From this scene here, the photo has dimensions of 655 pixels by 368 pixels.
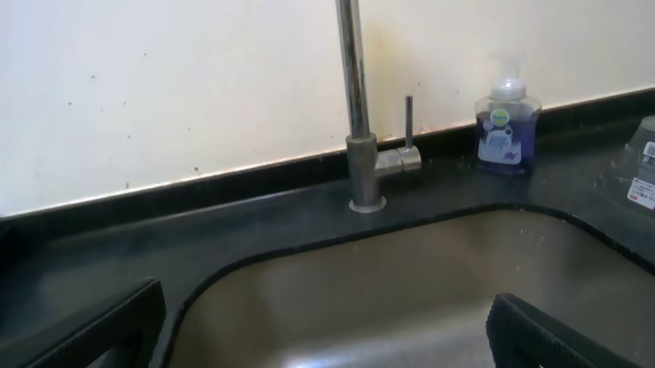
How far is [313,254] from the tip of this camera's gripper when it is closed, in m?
0.204

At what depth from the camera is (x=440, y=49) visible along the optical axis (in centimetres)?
34.7

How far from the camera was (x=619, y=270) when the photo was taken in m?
0.252

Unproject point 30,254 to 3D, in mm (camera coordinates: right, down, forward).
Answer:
(-323, 72, 360)

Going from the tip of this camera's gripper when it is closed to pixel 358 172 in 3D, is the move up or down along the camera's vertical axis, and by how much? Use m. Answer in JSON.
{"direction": "up", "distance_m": 0.044}

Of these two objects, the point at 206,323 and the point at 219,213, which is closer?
the point at 206,323

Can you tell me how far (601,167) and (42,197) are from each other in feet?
1.927

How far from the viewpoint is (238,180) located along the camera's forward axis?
365 mm

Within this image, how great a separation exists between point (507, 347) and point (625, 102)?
1.462 ft

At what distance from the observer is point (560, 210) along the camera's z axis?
11.32 inches

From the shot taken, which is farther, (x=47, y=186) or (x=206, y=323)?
(x=47, y=186)

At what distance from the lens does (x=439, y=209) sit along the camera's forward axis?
0.312 metres

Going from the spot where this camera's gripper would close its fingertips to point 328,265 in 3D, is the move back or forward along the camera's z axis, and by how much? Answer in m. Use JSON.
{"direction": "forward", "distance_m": 0.203}

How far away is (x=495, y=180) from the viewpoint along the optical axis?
1.104 ft

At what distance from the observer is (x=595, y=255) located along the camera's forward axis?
0.267 meters

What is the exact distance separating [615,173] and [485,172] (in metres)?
0.106

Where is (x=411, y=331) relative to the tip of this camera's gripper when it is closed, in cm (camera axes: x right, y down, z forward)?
(6.6, 8.5, 16.7)

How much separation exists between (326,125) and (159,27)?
7.32 inches

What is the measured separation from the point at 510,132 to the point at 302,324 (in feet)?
0.889

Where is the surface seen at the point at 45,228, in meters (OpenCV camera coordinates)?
(-0.311, 0.045, 0.365)

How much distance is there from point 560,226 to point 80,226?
48.5cm

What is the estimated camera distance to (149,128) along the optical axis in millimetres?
347

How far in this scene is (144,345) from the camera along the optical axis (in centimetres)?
8.7

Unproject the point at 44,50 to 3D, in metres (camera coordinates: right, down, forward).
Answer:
(-0.264, -0.128, 0.308)

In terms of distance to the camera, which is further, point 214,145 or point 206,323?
point 214,145
